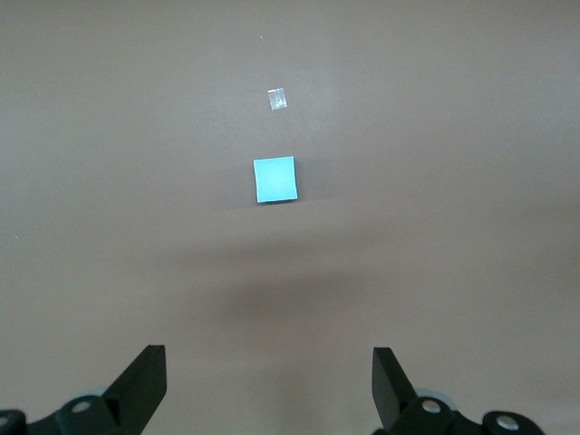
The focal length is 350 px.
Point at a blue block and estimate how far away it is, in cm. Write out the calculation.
Position in the image: (275, 172)
Endpoints: (273, 159), (277, 200)
Size in pixels = √((277 - 273)² + (200 - 159)²) = 41 px
True size ≈ 6.5 cm
Distance from the camera = focal length · true size / size in pixels = 350 · 6.5 / 41 = 55.5 cm
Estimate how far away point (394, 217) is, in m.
0.581
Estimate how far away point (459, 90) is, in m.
0.546
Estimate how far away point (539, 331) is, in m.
0.627
